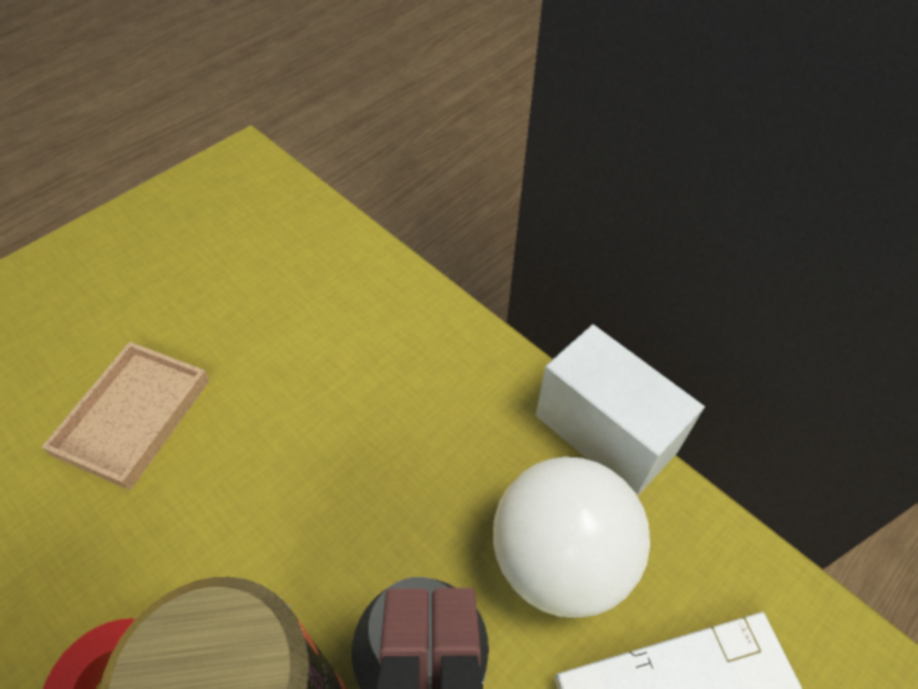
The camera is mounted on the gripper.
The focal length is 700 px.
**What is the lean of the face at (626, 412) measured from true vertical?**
90 degrees

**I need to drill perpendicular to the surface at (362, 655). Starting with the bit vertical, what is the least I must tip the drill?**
61 degrees

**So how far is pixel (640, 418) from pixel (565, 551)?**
3.1 inches

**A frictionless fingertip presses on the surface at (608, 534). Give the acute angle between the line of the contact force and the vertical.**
25 degrees

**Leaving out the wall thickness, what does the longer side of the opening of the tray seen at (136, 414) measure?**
2.6 inches

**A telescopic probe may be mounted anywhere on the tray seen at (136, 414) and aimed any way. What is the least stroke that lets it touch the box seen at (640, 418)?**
7.1 inches

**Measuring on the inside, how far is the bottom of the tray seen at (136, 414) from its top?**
0.3 inches

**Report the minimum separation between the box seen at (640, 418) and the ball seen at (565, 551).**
0.6 inches

